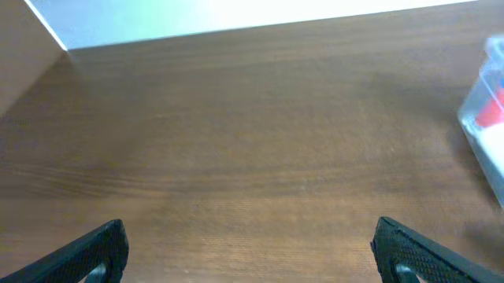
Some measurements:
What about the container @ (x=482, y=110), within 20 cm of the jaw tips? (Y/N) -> N.
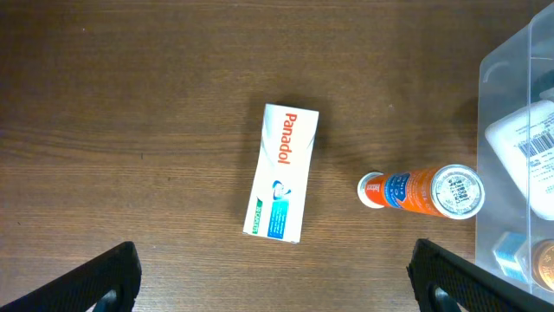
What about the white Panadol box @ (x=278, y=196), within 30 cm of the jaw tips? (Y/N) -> Y.
